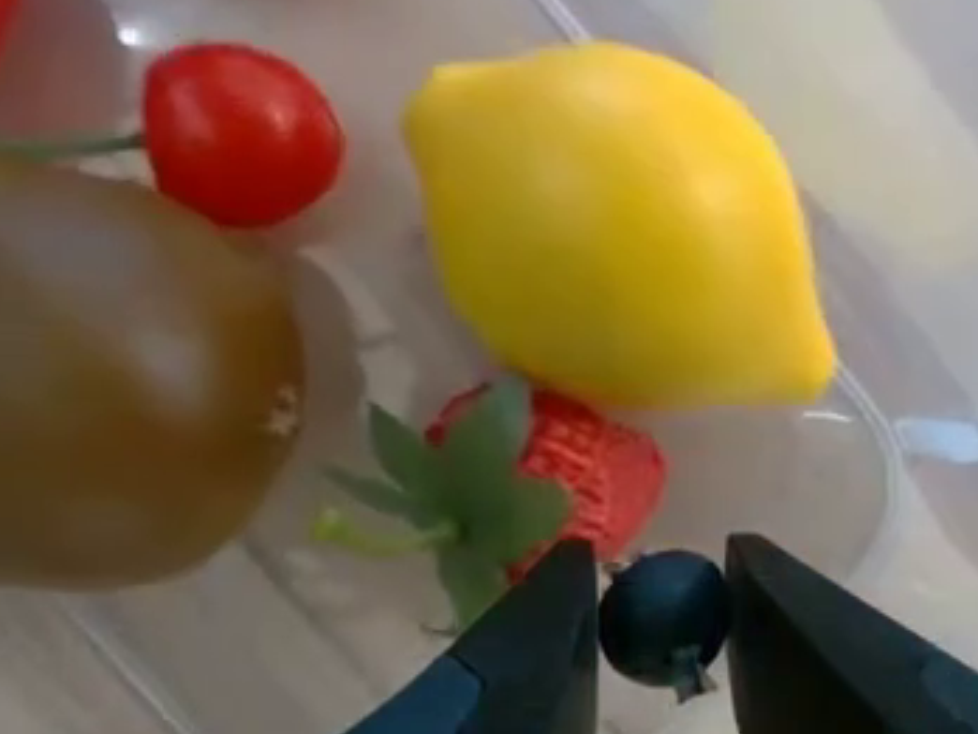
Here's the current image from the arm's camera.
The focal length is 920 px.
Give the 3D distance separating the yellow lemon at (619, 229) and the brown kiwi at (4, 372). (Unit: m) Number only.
0.070
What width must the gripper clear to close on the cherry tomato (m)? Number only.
0.025
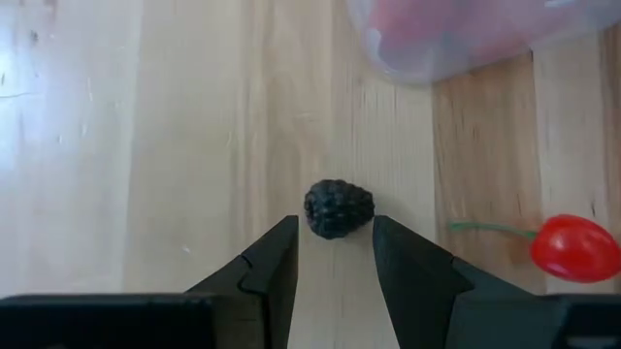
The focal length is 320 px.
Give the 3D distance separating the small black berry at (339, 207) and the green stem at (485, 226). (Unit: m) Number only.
0.061
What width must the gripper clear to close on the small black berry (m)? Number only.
0.027
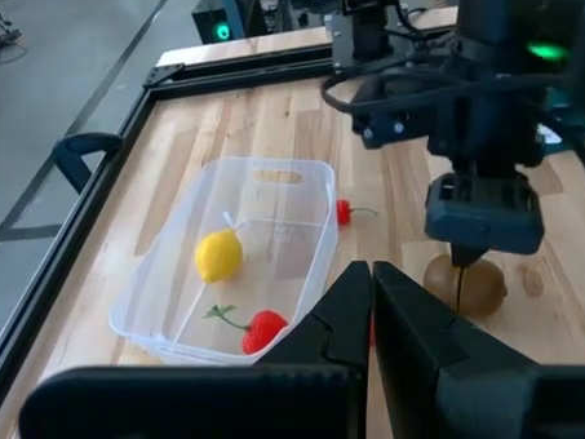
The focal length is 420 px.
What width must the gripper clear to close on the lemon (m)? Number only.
0.048
